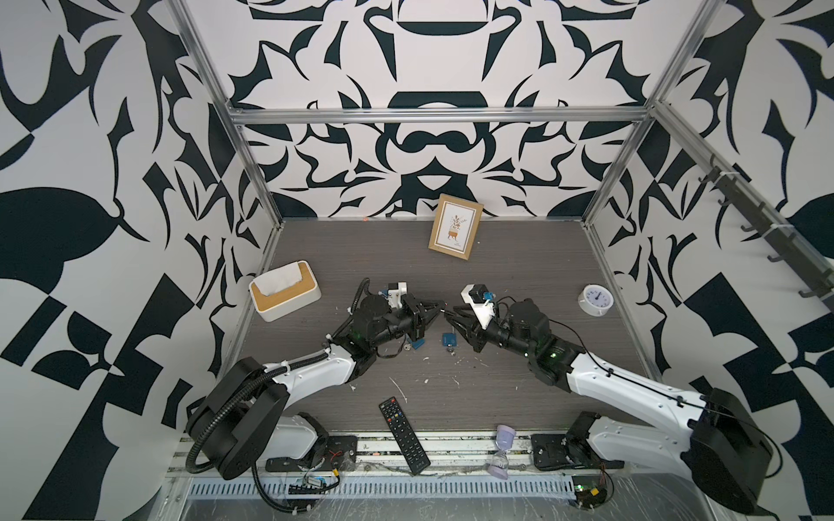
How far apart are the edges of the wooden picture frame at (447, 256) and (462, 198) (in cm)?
19.9
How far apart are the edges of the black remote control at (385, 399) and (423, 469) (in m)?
0.172
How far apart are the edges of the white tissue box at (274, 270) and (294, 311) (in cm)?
13.7
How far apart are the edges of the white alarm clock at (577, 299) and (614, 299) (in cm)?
11.1
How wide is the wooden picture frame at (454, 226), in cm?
15.3
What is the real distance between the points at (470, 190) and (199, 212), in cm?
84.2
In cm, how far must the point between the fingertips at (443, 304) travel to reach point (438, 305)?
1.4
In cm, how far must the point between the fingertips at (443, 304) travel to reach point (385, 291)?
14.3
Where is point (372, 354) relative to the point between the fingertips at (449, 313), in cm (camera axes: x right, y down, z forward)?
-16.5, 6.2, -11.4
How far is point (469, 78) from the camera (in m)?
0.897
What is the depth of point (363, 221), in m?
1.240
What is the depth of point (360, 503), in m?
0.697
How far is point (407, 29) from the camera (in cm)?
79.9
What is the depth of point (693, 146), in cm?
78.1
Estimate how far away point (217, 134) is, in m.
0.943
